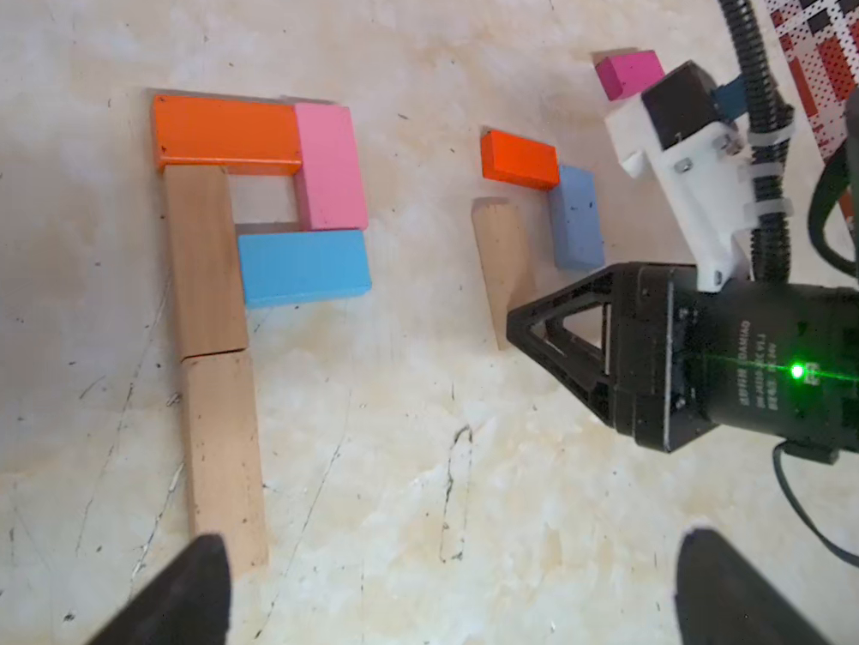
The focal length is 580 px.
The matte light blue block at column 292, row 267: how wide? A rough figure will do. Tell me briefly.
Just about 0.03m.
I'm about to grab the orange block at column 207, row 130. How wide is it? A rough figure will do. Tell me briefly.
Somewhere near 0.03m.
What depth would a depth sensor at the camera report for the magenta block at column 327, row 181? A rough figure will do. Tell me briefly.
The depth is 0.27m.
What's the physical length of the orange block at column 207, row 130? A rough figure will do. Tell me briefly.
Around 0.06m long.
